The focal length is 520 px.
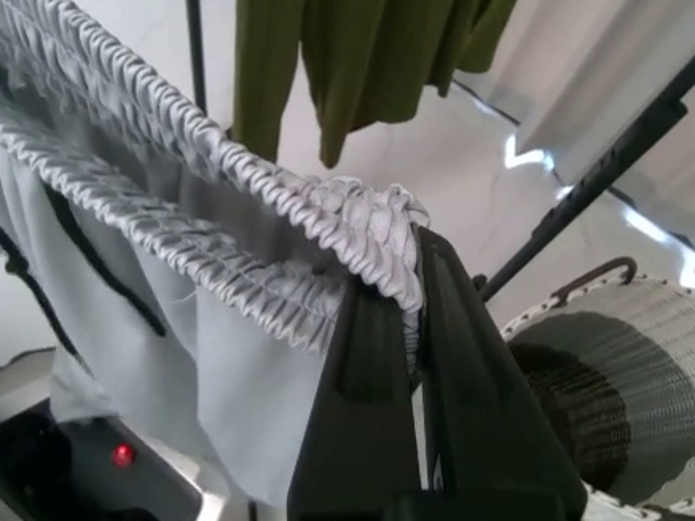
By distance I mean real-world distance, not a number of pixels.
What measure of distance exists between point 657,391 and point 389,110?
712 millimetres

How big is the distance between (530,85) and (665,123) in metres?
0.966

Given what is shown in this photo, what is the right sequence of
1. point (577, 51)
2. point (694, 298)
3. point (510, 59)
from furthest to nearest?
point (510, 59)
point (577, 51)
point (694, 298)

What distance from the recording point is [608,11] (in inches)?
43.38

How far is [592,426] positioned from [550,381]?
11.7 cm

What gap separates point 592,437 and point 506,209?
61.6 cm

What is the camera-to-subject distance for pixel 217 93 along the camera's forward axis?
54.98 inches

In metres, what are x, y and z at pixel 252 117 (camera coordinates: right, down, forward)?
(-0.126, -0.190, 0.680)

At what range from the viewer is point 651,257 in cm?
140.0

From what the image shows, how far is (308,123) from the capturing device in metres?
1.401

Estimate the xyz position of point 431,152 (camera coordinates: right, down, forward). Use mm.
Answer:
(234, -305, 1438)

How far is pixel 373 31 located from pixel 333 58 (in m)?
0.062

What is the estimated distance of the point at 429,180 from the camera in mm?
1387

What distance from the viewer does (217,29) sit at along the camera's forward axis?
150.6cm

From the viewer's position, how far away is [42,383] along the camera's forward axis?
0.728 metres

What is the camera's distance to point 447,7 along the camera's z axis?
2.301ft

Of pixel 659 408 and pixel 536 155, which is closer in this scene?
pixel 659 408

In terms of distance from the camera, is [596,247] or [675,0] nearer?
[675,0]

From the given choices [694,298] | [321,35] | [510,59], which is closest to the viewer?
[321,35]

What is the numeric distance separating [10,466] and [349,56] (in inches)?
27.58

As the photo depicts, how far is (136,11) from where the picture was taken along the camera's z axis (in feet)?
4.833

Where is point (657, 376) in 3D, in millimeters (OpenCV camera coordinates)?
(570, 214, 927)

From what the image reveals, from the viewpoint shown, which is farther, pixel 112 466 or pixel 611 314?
pixel 611 314
